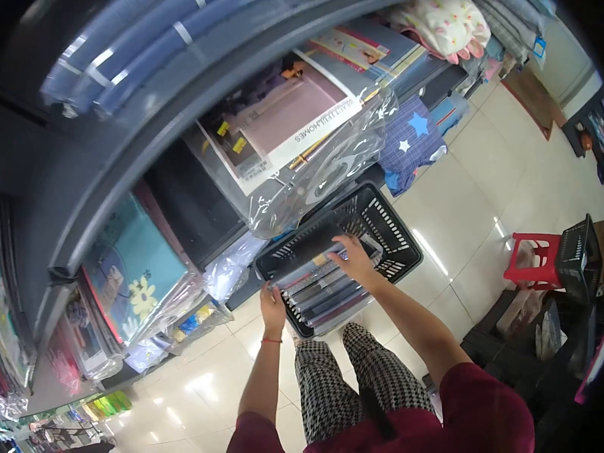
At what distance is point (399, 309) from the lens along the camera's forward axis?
39.7 centimetres

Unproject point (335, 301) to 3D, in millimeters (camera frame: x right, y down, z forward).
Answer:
(100, 215, 642)

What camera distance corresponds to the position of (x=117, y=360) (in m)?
0.40

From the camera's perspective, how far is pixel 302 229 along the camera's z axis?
2.401ft

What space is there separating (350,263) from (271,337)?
9.50 inches

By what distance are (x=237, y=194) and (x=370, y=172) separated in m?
0.88

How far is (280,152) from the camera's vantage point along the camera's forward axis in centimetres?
29.6

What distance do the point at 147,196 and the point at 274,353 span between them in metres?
0.48

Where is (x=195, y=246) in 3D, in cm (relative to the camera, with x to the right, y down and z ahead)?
(-23.8, 4.6, 47.8)

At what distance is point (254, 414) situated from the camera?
308 millimetres

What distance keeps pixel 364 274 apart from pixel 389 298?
0.08 metres

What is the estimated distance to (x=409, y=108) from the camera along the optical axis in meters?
0.61

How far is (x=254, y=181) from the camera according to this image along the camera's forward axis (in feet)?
1.01

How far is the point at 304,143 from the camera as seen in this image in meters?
0.29

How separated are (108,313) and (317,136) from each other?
0.57 meters

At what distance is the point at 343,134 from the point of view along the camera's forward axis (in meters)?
0.31

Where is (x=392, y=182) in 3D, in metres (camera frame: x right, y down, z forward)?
(0.307, -0.143, 0.726)

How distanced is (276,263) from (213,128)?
528mm
